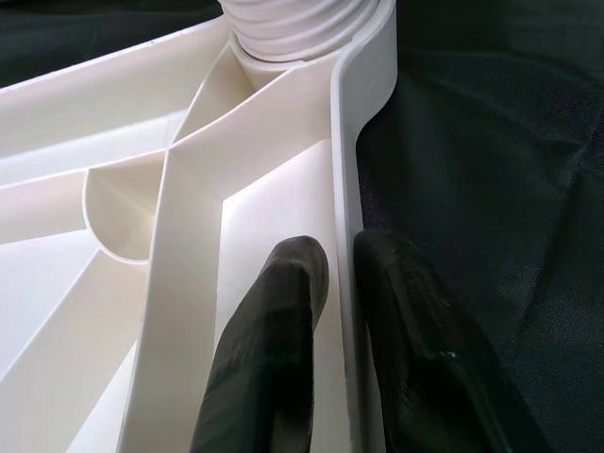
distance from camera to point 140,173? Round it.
about 15 cm
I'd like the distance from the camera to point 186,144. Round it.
about 14 cm
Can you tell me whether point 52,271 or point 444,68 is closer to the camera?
point 444,68
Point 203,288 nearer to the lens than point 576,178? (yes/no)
no
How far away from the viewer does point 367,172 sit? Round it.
about 15 cm
